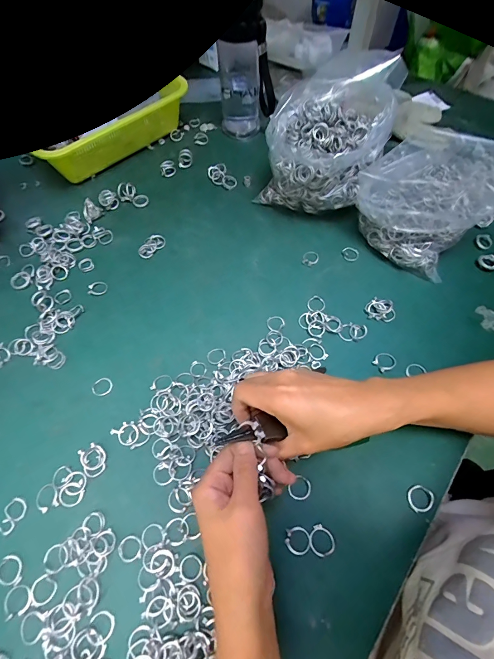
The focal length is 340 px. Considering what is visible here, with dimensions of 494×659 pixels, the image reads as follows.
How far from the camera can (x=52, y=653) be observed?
0.272 meters

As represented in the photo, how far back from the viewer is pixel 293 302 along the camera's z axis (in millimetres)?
432

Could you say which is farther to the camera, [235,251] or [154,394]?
[235,251]

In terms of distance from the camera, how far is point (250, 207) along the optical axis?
1.674 feet

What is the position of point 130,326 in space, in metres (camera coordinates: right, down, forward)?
(-0.144, -0.004, 0.419)

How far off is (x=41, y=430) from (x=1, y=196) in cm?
38.1

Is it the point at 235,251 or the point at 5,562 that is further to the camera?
the point at 235,251

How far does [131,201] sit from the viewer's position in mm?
519

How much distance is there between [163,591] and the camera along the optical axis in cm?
28.9

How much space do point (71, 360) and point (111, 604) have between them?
0.796ft

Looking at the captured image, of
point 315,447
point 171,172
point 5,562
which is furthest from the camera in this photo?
point 171,172

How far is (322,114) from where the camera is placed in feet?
1.375

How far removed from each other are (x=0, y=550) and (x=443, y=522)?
0.429m

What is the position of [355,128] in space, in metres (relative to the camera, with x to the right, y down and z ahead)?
(0.137, -0.252, 0.425)

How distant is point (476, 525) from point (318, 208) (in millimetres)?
410

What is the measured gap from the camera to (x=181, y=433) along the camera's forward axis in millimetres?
345

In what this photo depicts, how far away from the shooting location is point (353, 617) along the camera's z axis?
0.285 m

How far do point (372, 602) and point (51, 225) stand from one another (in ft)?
1.906

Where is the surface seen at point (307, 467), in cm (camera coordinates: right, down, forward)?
(6.0, 13.6, 33.4)

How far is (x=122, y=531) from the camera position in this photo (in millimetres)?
313

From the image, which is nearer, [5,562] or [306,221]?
[5,562]

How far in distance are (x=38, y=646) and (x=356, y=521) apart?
0.944 feet

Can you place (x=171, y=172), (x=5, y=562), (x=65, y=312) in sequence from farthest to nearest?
(x=171, y=172) > (x=65, y=312) > (x=5, y=562)
